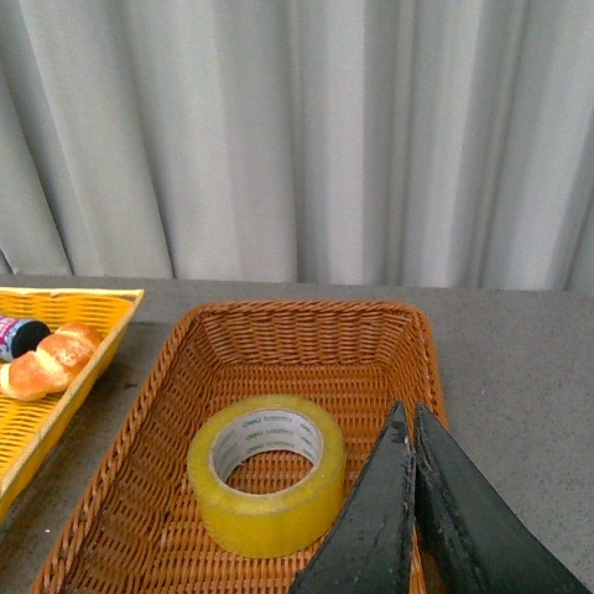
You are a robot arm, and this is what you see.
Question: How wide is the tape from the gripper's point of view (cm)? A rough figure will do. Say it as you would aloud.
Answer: ten centimetres

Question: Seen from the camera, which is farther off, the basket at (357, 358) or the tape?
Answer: the basket

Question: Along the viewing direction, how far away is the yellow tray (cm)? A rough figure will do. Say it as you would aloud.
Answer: forty-three centimetres

